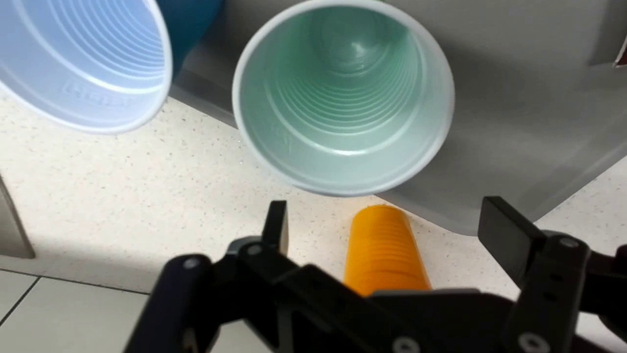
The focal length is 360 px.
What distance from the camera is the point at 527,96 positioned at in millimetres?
263

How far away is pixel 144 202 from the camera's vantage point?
0.368 m

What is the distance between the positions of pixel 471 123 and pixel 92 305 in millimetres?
482

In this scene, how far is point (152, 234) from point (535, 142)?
1.262ft

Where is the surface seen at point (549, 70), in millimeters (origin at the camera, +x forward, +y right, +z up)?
(250, 163, 71)

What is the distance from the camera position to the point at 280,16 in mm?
128

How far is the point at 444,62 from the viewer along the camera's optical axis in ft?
0.429

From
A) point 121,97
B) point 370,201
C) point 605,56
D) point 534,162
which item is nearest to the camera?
point 121,97

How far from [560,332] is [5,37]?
22.9cm

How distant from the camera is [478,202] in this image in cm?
32.7

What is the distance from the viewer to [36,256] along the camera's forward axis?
0.441m

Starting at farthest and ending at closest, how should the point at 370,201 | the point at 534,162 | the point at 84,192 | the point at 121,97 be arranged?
1. the point at 84,192
2. the point at 370,201
3. the point at 534,162
4. the point at 121,97

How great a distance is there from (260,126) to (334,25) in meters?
0.113

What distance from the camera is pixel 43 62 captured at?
6.91 inches

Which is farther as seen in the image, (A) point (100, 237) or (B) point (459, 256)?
(A) point (100, 237)

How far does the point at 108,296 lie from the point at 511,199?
1.582 feet

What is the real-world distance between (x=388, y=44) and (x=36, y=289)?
0.512m

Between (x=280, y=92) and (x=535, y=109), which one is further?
(x=535, y=109)

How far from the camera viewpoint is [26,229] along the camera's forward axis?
1.349 feet

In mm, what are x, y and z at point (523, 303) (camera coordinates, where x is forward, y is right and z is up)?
(80, 46, -29)

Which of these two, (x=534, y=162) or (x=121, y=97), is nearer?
(x=121, y=97)

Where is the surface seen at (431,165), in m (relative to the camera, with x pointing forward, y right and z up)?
(0.306, 0.098, 0.006)

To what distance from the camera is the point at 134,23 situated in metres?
0.228
